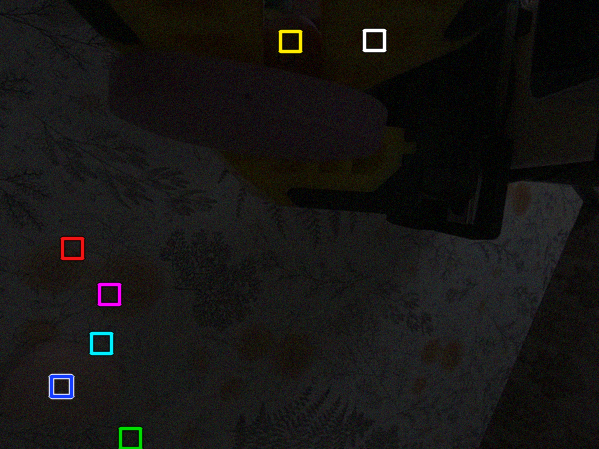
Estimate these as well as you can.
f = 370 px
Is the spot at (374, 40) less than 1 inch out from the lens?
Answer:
No.
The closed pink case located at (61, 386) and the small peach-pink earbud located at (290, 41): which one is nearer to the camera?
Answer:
small peach-pink earbud
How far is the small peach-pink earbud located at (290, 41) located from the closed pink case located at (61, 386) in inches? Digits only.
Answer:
9
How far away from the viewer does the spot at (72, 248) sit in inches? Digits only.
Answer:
9
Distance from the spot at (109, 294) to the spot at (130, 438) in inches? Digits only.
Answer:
4
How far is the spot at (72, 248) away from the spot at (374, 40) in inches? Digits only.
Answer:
8
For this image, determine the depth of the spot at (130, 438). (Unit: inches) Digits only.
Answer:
10
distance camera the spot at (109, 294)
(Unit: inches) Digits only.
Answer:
9
